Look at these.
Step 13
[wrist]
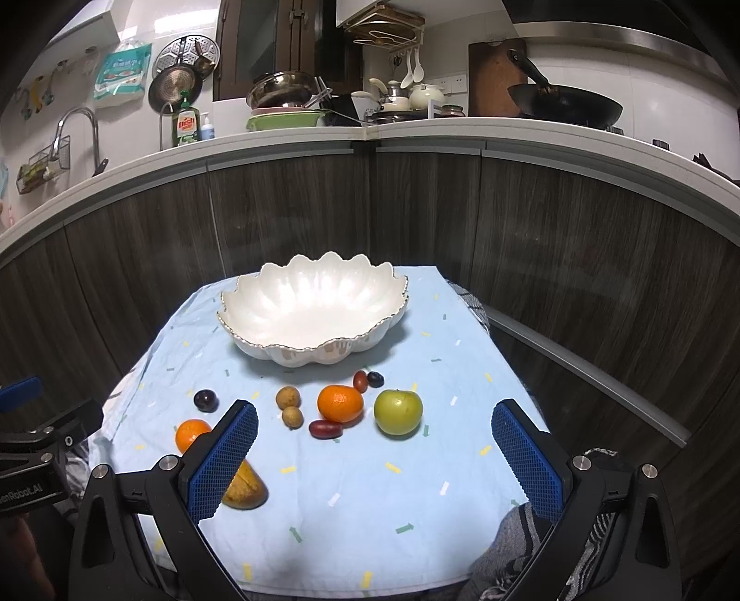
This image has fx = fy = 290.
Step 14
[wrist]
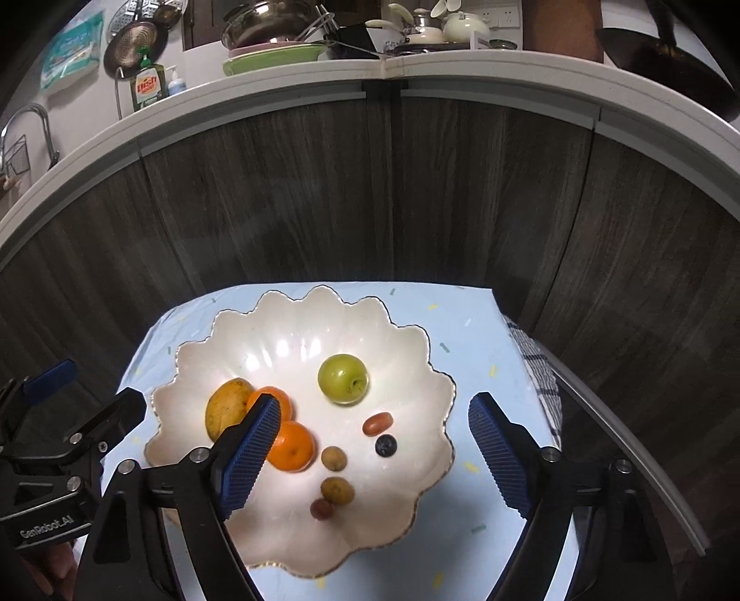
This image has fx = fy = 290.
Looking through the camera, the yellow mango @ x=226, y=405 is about 24cm away.
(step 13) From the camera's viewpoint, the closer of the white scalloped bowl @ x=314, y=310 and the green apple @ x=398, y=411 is the green apple.
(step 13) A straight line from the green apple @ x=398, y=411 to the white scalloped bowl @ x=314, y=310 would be 27cm long.
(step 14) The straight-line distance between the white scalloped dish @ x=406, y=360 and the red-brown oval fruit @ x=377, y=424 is 7cm.
